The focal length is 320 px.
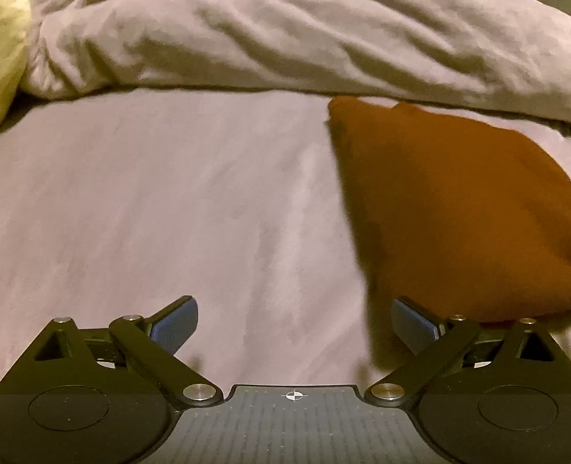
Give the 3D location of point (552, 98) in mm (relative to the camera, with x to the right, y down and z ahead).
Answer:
(419, -206, 334)

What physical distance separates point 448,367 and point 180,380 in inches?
2.63

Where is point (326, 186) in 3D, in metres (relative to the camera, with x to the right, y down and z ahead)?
(0.037, -0.041, 0.286)

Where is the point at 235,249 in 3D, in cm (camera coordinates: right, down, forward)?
(-3.8, 1.4, 24.4)

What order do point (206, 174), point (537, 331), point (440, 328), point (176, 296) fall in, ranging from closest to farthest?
1. point (537, 331)
2. point (440, 328)
3. point (176, 296)
4. point (206, 174)

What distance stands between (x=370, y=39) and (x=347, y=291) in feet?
1.045

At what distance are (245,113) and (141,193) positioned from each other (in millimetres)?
155

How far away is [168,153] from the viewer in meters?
0.309

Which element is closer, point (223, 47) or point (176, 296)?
point (176, 296)

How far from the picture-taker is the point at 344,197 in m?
0.278

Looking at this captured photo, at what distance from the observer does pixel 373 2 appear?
0.352m

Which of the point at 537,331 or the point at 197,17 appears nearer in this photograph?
the point at 537,331

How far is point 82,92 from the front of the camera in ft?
1.259

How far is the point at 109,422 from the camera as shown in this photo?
4.7 centimetres

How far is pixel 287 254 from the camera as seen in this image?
0.791 feet

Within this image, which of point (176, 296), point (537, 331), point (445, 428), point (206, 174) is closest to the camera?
point (445, 428)

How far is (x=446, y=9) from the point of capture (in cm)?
32.3

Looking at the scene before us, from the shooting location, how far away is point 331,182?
28.9cm

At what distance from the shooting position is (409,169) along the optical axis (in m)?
0.218

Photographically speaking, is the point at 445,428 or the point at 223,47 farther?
the point at 223,47

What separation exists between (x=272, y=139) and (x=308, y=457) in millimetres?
312

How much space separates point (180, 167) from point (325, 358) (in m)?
0.220

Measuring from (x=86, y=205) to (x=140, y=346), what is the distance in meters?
0.246
